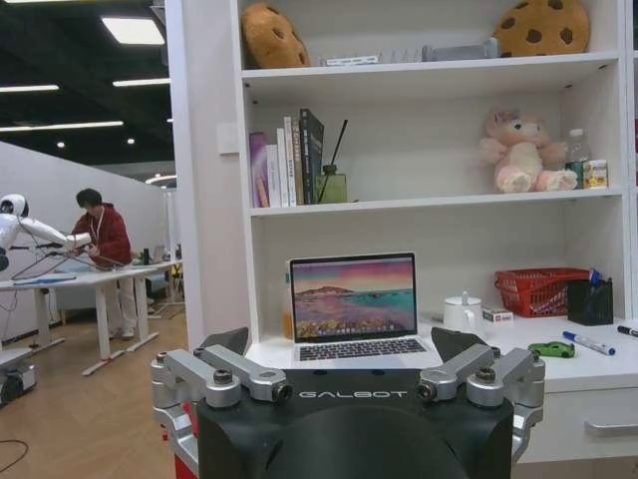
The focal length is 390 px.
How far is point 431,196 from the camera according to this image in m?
1.25

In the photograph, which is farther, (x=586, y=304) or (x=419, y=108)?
(x=419, y=108)

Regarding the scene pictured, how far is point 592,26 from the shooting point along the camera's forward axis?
108.5 cm

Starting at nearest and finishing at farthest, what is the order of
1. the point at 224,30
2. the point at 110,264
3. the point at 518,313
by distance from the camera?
the point at 518,313
the point at 224,30
the point at 110,264

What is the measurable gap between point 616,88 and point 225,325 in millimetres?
1289

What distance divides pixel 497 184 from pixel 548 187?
0.418ft

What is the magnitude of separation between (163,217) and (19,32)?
2.58 metres

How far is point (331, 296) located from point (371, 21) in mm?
890

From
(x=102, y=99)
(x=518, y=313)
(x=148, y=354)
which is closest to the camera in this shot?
(x=518, y=313)

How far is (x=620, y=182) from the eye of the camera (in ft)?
3.35

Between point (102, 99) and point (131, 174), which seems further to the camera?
point (131, 174)

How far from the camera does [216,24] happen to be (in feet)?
4.02

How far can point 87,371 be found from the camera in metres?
3.08

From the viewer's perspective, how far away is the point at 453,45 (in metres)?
1.23

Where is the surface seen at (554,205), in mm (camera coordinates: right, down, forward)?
(746, -128, 1242)

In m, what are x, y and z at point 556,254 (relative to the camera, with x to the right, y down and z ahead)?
(0.765, 0.031, 1.263)

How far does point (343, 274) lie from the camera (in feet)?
3.08

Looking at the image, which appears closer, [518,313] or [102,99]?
[518,313]

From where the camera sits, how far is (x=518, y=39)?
44.41 inches

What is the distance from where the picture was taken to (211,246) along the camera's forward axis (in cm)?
125.3

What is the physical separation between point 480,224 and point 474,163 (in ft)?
0.64

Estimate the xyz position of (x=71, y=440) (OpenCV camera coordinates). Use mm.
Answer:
(-1330, 1042, 2079)

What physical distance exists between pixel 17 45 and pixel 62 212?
1939 millimetres
